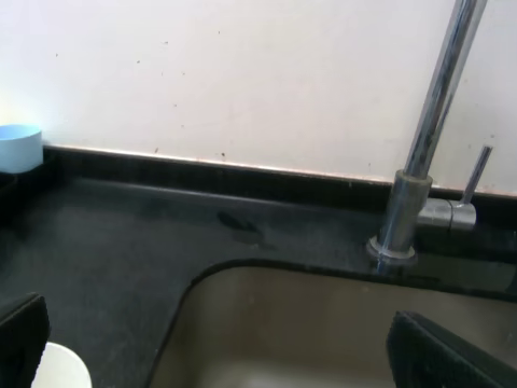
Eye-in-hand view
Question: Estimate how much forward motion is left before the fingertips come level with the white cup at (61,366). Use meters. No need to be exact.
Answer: 0.09 meters

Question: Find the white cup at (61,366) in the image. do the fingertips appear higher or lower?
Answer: higher

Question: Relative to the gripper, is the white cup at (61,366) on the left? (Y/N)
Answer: Y

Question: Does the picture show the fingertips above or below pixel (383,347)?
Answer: above

